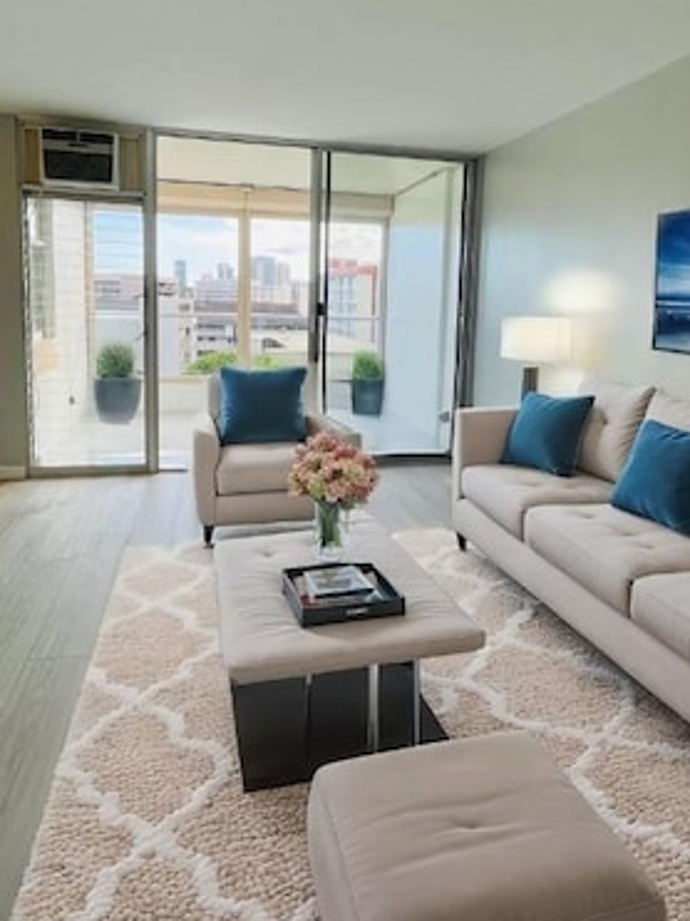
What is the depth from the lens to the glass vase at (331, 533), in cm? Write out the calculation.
Edges: (330, 501), (330, 559)
True size parallel to the image plane: about 19.8 cm
Size in pixels = 559 - 501 = 58 px
Focal length: about 710 px
Depth = focal length * true size / size in pixels = 710 * 19.8 / 58 = 242.4 cm
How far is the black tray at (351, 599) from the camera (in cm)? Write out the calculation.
Edges: (288, 601), (395, 587)
True size parallel to the image plane: about 31.4 cm
Size in pixels = sqrt((395 - 288)^2 + (601 - 587)^2) = 108 px
Depth = focal length * true size / size in pixels = 710 * 31.4 / 108 = 206.4 cm
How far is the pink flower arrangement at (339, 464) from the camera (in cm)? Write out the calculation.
Edges: (289, 475), (379, 475)
True size parallel to the image plane: about 30.0 cm
Size in pixels = 379 - 289 = 90 px
Depth = focal length * true size / size in pixels = 710 * 30.0 / 90 = 236.7 cm
